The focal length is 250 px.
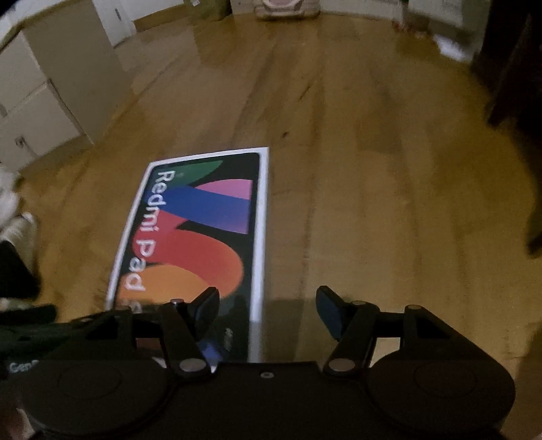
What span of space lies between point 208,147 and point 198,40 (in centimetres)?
68.6

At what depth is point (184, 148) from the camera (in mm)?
401

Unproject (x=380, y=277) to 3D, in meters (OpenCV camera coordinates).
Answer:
(0.126, 0.047, 0.258)

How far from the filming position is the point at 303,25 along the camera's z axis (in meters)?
0.702

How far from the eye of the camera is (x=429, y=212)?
0.287 m

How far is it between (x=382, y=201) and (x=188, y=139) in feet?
1.087

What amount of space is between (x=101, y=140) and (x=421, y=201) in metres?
0.646

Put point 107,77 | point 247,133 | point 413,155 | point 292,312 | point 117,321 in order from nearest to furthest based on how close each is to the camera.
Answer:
point 117,321
point 292,312
point 413,155
point 247,133
point 107,77

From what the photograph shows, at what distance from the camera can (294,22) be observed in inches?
28.73

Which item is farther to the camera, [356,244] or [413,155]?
[413,155]

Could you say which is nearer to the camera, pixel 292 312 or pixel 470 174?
pixel 292 312

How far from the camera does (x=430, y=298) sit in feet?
0.772

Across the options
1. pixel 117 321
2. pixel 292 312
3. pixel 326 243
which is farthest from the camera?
pixel 326 243

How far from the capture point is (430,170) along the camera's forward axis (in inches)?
12.64

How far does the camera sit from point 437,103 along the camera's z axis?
409 millimetres

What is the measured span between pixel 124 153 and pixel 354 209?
0.427 meters

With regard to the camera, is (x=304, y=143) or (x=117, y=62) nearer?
(x=304, y=143)

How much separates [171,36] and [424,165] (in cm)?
117.9

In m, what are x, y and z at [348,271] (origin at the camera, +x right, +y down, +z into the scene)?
(0.089, 0.040, 0.267)

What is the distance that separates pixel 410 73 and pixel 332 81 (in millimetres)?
248

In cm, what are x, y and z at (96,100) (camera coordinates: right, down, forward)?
(-41.3, -32.7, 44.5)

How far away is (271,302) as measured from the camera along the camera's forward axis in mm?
260

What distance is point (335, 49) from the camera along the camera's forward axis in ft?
1.826
